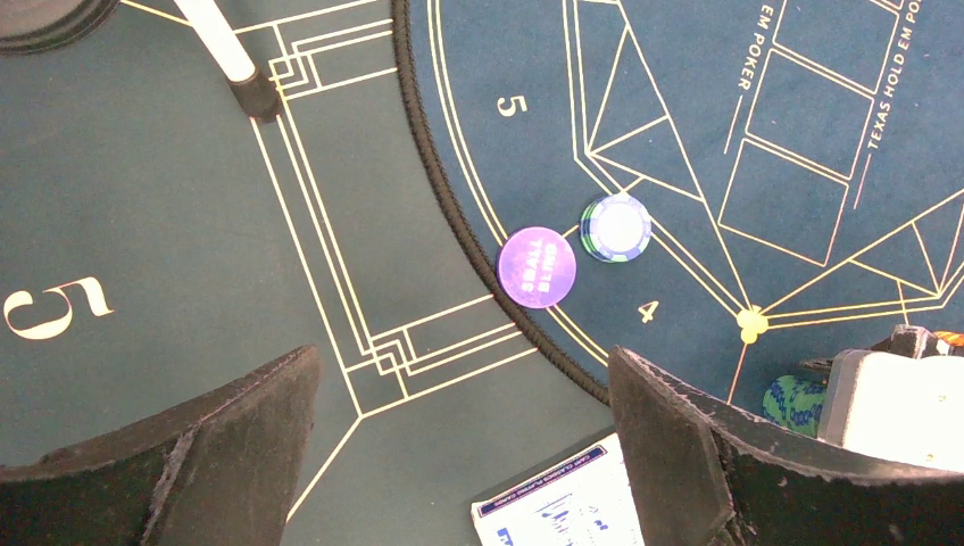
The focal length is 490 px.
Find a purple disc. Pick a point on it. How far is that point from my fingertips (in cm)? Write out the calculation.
Where the fingertips would meet: pixel (463, 357), depth ≈ 14.8 cm
Purple disc: pixel (537, 266), depth ≈ 28.5 cm
Forward = object depth - fingertip depth = 28.5 - 14.8 = 13.7 cm
Right of the fingertips ≈ 3.6 cm
Down from the fingertips ≈ -3.0 cm
Distance = sqrt(forward^2 + right^2 + down^2) = sqrt(13.7^2 + 3.6^2 + (-3.0)^2) = 14.5 cm
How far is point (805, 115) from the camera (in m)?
0.33
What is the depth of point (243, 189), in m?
0.26
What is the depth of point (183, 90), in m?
0.25
